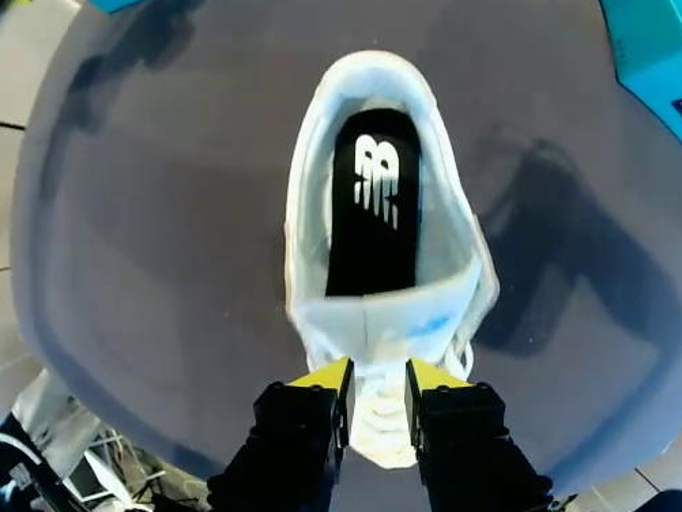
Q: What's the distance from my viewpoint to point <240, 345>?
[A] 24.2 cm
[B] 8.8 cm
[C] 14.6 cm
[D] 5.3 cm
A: [A]
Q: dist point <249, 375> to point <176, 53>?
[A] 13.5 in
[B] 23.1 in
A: [A]
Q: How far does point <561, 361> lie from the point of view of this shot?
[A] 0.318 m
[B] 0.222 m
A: [B]
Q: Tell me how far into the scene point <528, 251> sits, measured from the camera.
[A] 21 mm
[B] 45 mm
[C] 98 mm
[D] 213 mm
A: [D]
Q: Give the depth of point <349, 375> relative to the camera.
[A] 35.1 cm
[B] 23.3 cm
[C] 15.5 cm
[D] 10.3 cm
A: [D]
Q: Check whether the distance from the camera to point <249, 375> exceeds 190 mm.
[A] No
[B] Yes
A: [B]
